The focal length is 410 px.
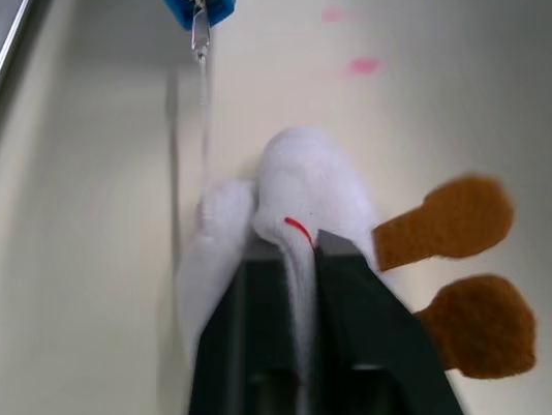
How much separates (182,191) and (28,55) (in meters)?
0.12

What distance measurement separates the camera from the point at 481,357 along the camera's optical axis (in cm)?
7.2

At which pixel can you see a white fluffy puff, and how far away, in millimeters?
(302, 188), 105 millimeters

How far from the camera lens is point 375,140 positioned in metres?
0.13

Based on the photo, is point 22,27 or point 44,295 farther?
point 22,27

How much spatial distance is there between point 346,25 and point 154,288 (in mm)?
116

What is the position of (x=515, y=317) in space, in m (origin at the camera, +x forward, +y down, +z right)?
(0.071, 0.018, 0.040)

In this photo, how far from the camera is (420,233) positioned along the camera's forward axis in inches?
3.56

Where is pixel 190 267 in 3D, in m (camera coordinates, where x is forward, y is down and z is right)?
(0.105, 0.015, -0.022)

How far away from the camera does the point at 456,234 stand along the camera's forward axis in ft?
0.28

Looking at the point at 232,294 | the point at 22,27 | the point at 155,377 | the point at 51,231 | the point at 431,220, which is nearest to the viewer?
the point at 232,294

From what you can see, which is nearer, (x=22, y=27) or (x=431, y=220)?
(x=431, y=220)

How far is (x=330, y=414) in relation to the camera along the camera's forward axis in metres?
0.07

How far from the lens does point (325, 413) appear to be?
0.221ft

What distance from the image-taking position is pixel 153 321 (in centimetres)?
12.1

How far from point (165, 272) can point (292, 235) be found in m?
0.06

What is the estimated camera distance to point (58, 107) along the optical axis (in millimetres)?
167
